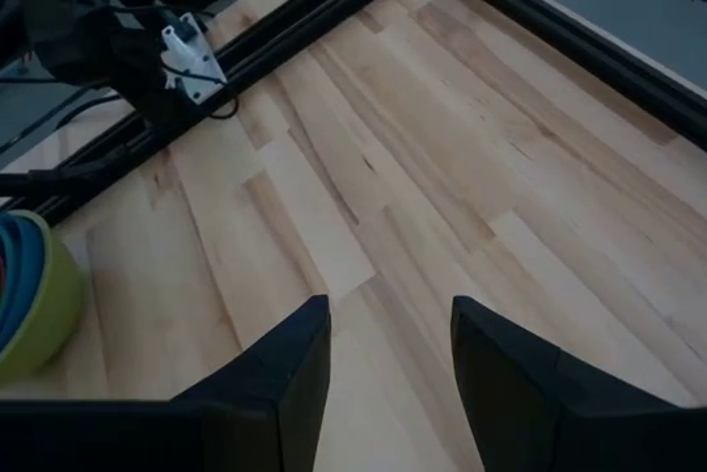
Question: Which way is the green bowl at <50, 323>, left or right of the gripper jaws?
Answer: left

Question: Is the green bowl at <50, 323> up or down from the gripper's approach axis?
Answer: down

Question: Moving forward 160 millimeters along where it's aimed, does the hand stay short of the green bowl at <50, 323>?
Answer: yes

